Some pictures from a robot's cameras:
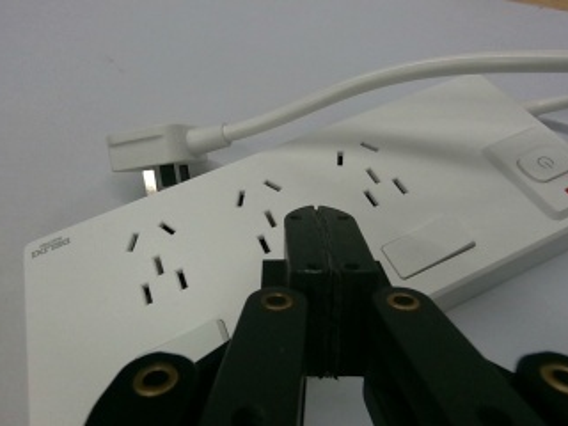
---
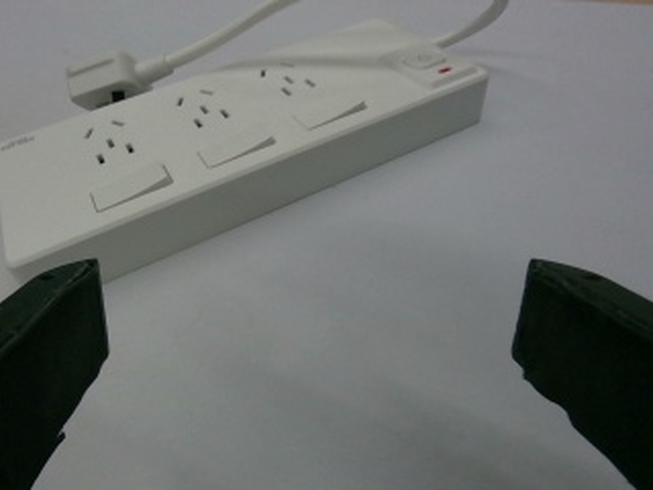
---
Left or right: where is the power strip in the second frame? Left.
